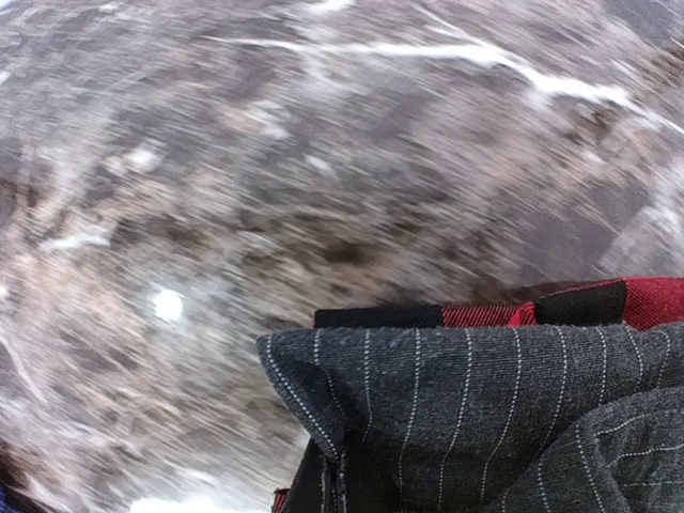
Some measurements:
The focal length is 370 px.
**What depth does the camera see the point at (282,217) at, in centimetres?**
12.8 cm

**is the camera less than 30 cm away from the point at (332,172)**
Yep

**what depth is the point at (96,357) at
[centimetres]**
12.8 cm

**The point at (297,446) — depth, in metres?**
0.120 m

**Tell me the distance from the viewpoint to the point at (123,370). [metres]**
0.126 m

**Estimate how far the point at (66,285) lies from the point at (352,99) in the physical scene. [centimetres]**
14.4 cm

